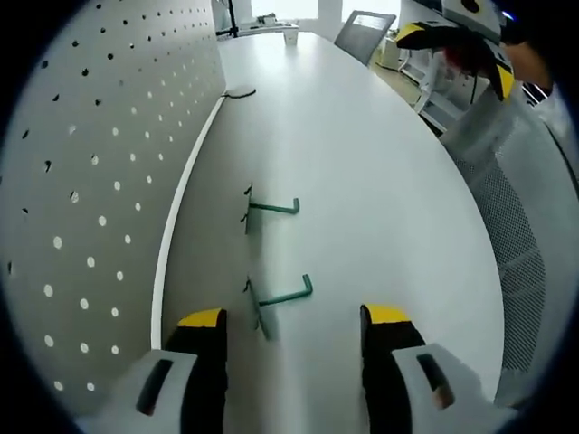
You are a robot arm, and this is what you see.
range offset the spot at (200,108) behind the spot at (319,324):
3 in.
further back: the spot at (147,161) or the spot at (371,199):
The spot at (371,199).
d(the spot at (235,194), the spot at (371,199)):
5 in.
